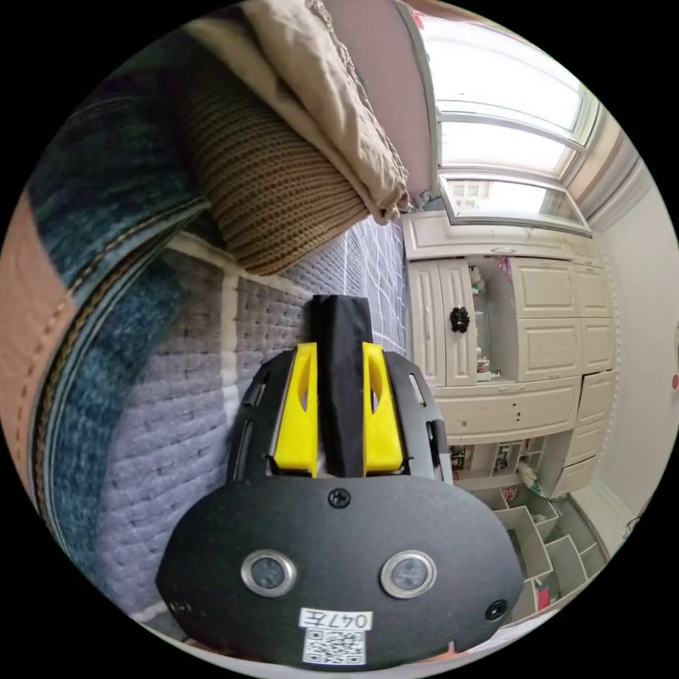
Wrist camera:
### Is the surface at (293, 272) set back farther from the camera than the surface at (496, 373)?
(A) No
(B) Yes
A

### Estimate, in the real 3D scene, the distance from the surface at (448, 303) to the surface at (496, 373).
(A) 1.17 m
(B) 1.80 m
A

### Quick check: how far is the surface at (293, 272) from the surface at (458, 248)?
(A) 5.11 m
(B) 2.68 m
B

### What's the length of the vector from the surface at (429, 327) to the surface at (467, 213)?
(A) 1.69 m
(B) 4.32 m
(C) 1.06 m
(D) 2.70 m
A

### How far back from the lens is the surface at (448, 303)?
(A) 9.19 m
(B) 2.31 m
(C) 4.61 m
B

### Where along the depth axis is the surface at (458, 248), counting from the camera?
(A) 0.35 m
(B) 2.14 m
(C) 1.17 m
(D) 0.64 m
B

### Has the surface at (438, 302) got more than 4 m of space between it and the camera?
(A) No
(B) Yes
A

### Could you estimate how far the surface at (467, 213) is from the camera?
(A) 1.07 m
(B) 3.83 m
(C) 2.02 m
C

